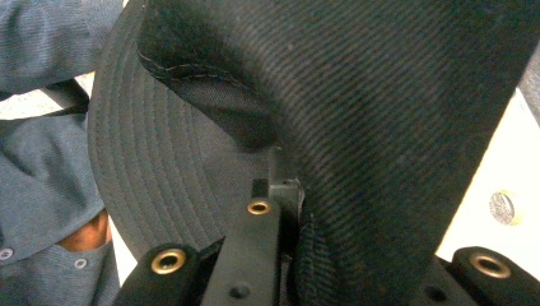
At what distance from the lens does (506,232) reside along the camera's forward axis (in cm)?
35.9

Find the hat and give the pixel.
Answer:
(382, 96)

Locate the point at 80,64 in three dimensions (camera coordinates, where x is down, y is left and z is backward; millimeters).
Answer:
(-122, 260, -378)

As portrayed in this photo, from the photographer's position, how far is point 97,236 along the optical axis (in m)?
0.378

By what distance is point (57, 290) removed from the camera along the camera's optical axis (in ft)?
1.126

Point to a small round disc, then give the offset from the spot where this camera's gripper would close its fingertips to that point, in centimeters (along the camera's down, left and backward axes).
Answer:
(502, 207), offset (6.6, -30.2, -25.5)

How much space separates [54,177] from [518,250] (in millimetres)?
622

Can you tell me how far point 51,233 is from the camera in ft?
1.144

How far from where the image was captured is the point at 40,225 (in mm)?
347

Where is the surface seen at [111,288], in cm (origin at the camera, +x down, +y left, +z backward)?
(18.2, 21.2, -36.8)

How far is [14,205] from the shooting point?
0.345 metres

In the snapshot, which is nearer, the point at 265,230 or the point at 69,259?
the point at 265,230

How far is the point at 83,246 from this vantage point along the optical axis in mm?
364

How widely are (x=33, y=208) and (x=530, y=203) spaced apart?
64.8 cm

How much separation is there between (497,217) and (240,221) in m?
0.429

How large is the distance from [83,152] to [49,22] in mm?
176

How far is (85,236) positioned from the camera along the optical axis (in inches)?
14.60

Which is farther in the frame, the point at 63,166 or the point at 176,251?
the point at 63,166

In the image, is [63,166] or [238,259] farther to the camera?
[63,166]
